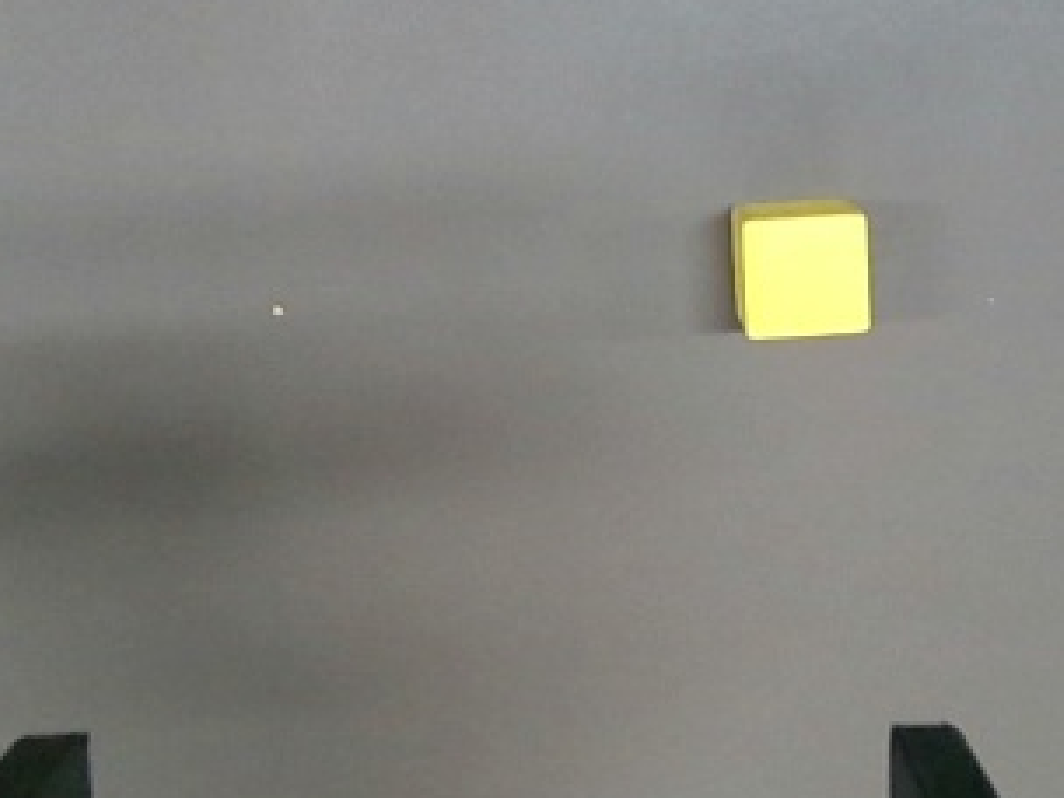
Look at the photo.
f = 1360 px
How broad is the yellow block? approx. 52 mm
